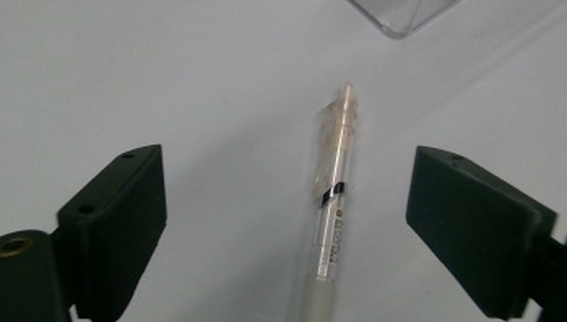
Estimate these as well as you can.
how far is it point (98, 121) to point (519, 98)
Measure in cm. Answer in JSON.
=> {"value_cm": 21.9}
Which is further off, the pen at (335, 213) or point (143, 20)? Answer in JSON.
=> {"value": "point (143, 20)"}
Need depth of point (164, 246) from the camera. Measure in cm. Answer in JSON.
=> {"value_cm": 15.9}
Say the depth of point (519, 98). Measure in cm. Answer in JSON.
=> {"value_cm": 18.3}
